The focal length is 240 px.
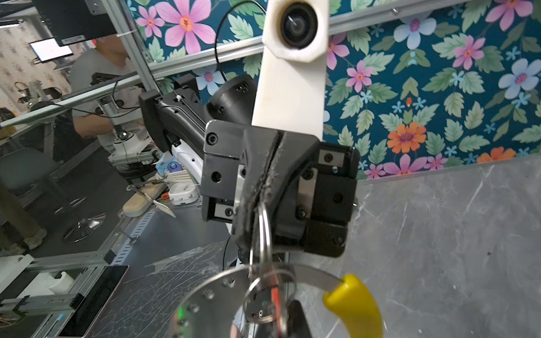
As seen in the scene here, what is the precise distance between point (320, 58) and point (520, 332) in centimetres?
48.6

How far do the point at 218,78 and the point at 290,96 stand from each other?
54.2 cm

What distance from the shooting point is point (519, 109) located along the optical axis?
0.60 m

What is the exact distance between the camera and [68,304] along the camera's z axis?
0.58 m

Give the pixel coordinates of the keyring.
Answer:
(204, 322)

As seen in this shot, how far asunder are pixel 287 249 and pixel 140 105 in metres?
0.34

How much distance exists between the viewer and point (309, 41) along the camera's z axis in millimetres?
136

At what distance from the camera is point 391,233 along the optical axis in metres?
0.53

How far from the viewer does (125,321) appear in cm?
52.3

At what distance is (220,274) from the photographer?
0.10 metres

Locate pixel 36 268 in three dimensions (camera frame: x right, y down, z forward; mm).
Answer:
(-670, 268, 720)

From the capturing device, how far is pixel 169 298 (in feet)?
1.76

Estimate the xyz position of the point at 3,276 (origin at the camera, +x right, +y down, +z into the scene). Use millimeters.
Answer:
(-712, 269, 677)

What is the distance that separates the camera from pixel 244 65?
617mm

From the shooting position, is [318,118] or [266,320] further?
[318,118]

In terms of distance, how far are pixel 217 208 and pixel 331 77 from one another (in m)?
0.54

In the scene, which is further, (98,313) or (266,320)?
(98,313)

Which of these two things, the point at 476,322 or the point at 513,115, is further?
the point at 513,115
